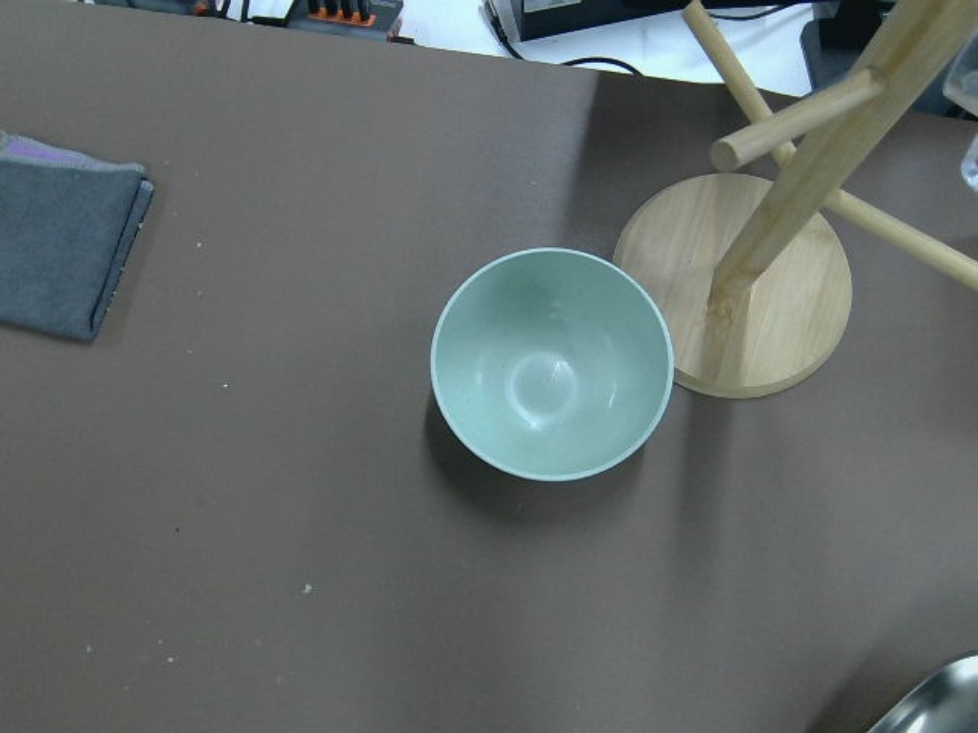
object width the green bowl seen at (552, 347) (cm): 13.4
